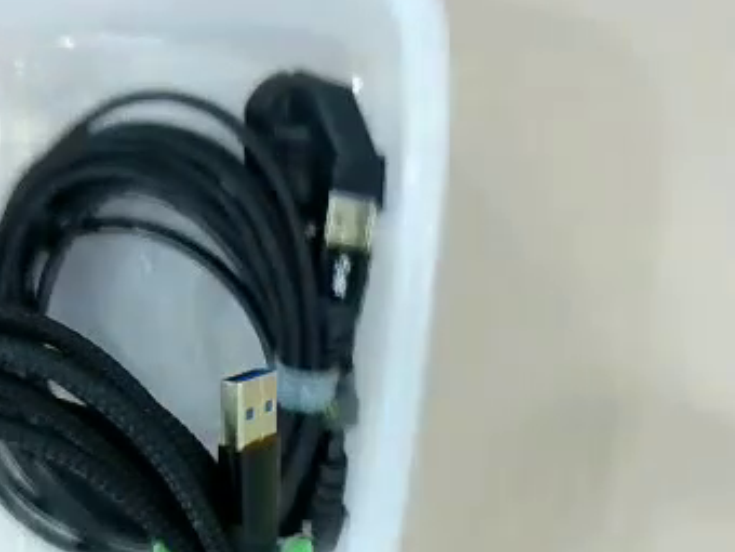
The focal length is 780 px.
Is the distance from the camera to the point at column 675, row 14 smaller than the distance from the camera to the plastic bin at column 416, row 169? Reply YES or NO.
NO

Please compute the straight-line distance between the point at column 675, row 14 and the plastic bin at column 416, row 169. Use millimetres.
165 millimetres

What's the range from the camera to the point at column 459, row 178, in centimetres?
29.7 centimetres

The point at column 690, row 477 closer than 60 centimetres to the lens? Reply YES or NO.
YES

